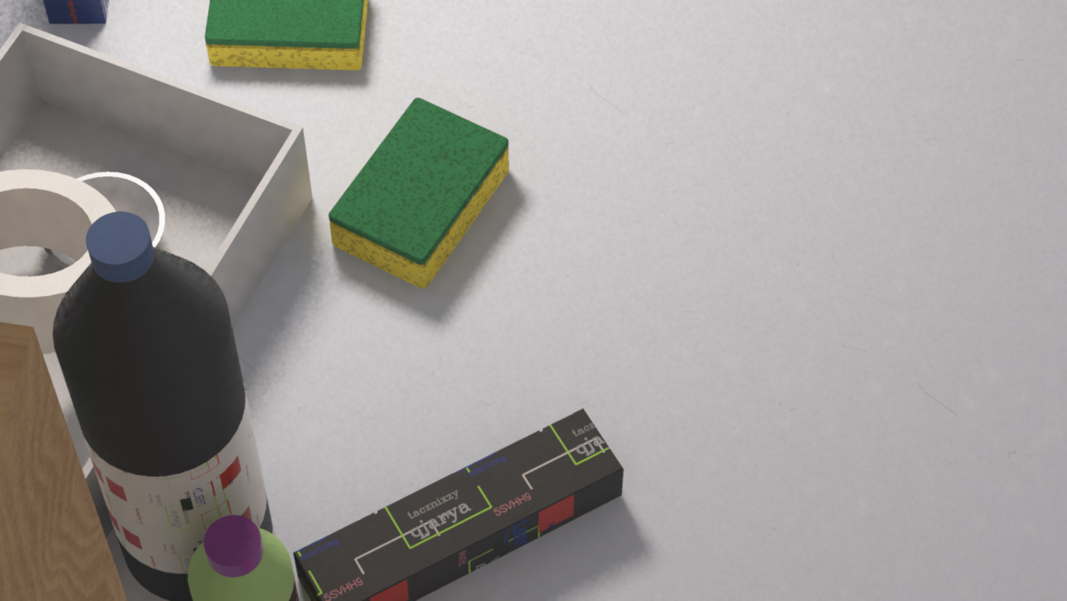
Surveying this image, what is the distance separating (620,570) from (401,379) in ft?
0.600

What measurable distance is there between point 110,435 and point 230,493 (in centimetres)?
9.8

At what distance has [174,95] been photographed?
1.445 meters

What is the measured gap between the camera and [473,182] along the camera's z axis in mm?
1448

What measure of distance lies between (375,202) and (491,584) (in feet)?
0.843

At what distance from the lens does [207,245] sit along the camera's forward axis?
146.0cm

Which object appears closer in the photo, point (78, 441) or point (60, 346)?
point (60, 346)

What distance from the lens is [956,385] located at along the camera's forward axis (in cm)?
141.0

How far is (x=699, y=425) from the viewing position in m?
1.395

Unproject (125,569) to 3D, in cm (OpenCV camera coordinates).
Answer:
(-23.6, 15.5, 134.3)

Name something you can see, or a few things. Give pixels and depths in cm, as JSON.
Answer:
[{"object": "bottle", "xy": [241, 564], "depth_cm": 120.8}, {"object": "sponge", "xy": [419, 192], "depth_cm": 144.4}]

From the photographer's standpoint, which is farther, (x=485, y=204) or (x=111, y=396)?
(x=485, y=204)

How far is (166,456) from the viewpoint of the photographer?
1184mm

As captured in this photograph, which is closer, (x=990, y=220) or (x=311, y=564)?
(x=311, y=564)

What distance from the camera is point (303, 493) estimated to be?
1.370m

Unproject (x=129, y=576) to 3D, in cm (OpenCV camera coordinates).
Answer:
(-23.3, 15.9, 134.1)

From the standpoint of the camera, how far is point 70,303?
1.137 meters

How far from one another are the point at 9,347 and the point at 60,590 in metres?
0.125
